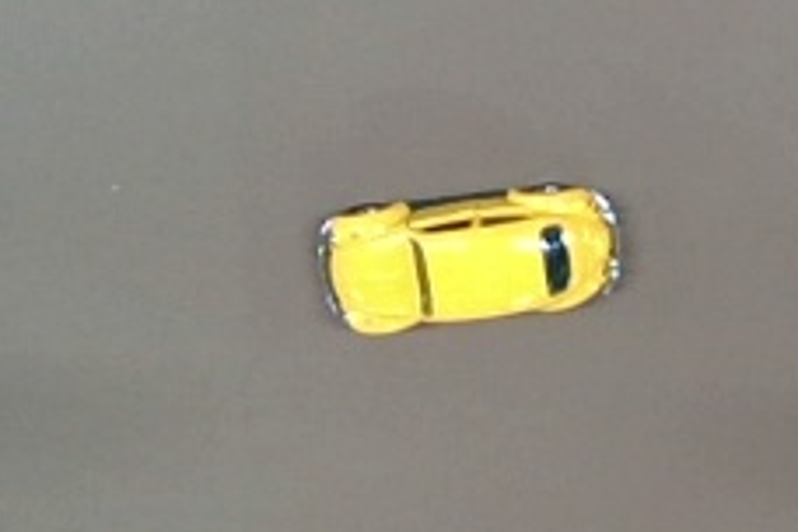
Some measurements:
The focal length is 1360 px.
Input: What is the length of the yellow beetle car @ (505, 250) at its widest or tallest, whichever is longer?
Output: 11 cm
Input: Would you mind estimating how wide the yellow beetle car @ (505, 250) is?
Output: 4 cm
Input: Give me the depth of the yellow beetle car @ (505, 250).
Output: 49 cm
